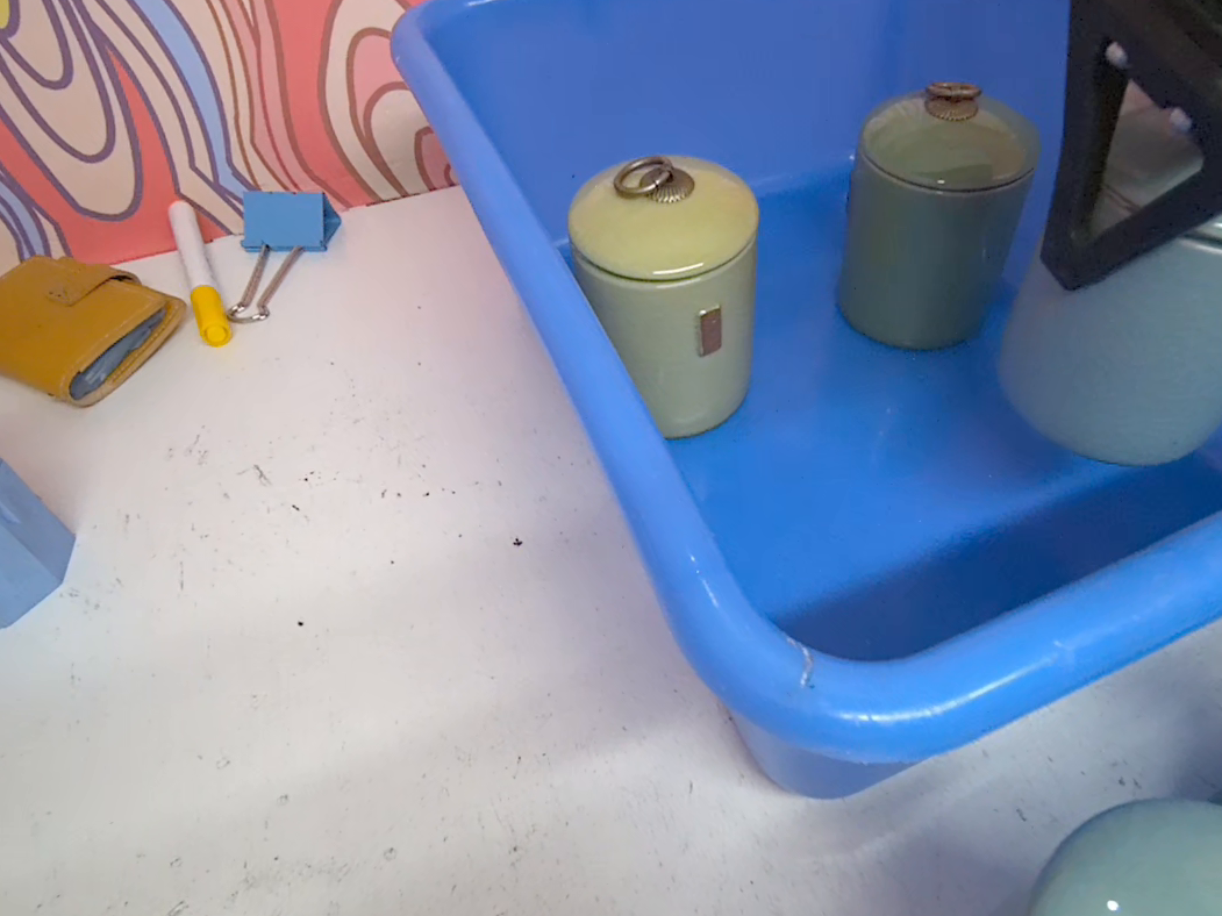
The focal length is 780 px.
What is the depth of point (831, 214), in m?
0.47
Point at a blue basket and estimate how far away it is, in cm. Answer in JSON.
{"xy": [907, 569], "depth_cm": 31.9}
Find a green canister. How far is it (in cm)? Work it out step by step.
Location: (945, 148)
Opposite edges: (849, 190), (1012, 239)
Size in the image = √((1012 − 849)² + (239 − 190)²) = 170 px
Real size ≈ 7.6 cm
Distance from the camera = focal length × real size ÷ size in the image = 780 × 7.6 ÷ 170 = 34.9 cm
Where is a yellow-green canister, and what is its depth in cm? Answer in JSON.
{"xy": [658, 215], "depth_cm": 30.4}
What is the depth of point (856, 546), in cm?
32.7
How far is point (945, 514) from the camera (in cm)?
33.6
